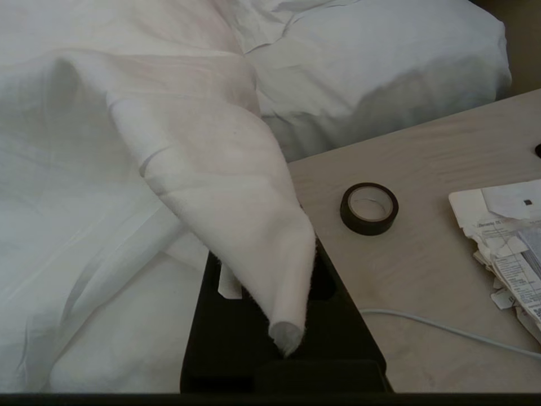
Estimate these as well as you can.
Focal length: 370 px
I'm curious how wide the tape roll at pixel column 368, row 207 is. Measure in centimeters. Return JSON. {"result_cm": 5.4}
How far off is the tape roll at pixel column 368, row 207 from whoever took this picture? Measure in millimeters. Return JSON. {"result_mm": 390}
